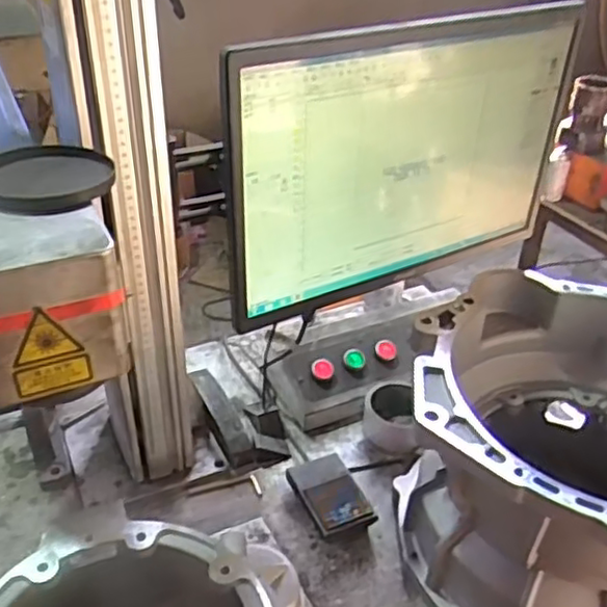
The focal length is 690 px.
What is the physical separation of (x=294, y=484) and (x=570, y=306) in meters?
0.365

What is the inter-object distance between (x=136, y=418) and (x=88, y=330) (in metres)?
0.356

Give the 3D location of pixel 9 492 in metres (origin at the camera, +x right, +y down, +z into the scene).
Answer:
(-0.342, 0.220, 0.797)

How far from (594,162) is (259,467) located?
1709mm

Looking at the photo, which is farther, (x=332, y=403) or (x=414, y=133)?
(x=332, y=403)

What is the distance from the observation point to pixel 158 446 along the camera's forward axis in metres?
0.788

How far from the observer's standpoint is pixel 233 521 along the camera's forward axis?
0.775 meters

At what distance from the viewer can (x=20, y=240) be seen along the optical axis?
399 mm

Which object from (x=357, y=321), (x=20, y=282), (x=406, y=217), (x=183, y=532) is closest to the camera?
(x=20, y=282)

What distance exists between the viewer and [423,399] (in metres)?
0.591

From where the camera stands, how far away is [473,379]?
73.8 cm

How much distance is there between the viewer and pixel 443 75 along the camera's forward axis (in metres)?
0.683

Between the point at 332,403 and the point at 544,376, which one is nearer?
the point at 544,376

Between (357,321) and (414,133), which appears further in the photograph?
(357,321)

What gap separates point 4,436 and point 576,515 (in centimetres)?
68.6

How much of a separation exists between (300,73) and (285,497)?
474mm

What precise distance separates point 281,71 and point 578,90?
182.7cm

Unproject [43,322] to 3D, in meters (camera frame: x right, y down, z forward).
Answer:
(-0.152, 0.011, 0.401)

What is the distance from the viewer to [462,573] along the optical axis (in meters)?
0.656

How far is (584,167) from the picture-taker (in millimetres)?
2144

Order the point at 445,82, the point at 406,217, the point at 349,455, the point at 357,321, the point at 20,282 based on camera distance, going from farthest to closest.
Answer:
the point at 357,321, the point at 349,455, the point at 406,217, the point at 445,82, the point at 20,282

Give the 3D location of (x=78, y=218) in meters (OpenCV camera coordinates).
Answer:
(-0.138, -0.052, 0.421)

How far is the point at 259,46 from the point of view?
0.571m
